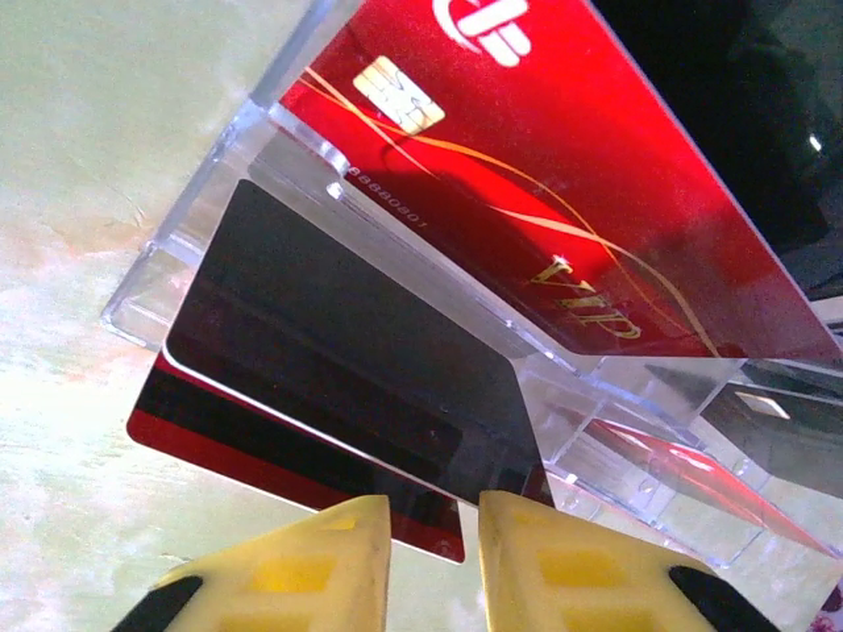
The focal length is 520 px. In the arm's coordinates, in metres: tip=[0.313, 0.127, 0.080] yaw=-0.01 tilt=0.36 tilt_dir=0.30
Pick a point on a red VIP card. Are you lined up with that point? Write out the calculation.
Red VIP card: pixel (498, 124)
Spot straight below the gripper: (352, 368)
Error right in the image ≈ 0.006 m
Error up in the image ≈ 0.066 m
Image right, in the arm's axes = (cos(yaw), sin(yaw)) = (cos(-0.01), sin(-0.01)) = (1.000, -0.010)
Image up, in the arm's axes = (-sin(yaw), cos(yaw)) = (0.010, 1.000)
Move = error right * image right + error up * image up = 0.006 * (1.000, -0.010) + 0.066 * (0.010, 1.000) = (0.007, 0.066) m
Target = tip + move = (0.313, 0.127) + (0.007, 0.066) = (0.320, 0.193) m
Length of the move = sqrt(0.007^2 + 0.066^2) = 0.066 m
Lined up (within 0.02 m)? 0.066 >= 0.02, so no
